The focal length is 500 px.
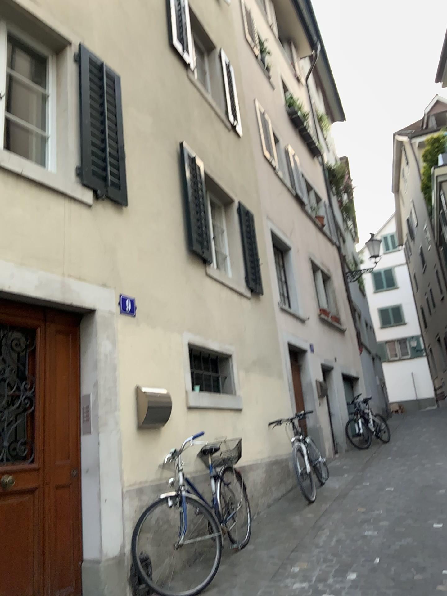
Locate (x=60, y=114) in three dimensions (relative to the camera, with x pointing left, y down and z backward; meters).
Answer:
(1.36, -1.51, -4.14)

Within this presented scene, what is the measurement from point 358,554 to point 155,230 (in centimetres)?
332

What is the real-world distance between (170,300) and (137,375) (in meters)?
1.01

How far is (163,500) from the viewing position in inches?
147

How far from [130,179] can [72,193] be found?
2.80ft

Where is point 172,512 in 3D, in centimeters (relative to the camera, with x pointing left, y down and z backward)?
(40, 167, -388)

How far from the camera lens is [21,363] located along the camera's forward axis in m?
3.38

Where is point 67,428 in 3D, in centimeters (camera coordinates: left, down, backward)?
(112, 94, -356)

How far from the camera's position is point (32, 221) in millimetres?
3471

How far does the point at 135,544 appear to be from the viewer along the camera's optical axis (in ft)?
11.5

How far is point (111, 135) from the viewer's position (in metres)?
4.38

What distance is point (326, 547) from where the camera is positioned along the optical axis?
13.7 feet

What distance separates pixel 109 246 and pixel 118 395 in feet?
3.98

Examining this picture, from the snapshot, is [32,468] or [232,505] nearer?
[32,468]

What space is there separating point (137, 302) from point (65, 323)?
74 cm

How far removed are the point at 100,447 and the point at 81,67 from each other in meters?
3.16

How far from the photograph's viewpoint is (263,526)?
16.3 feet

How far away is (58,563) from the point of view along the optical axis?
10.6ft

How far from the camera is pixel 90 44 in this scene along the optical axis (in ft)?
14.7
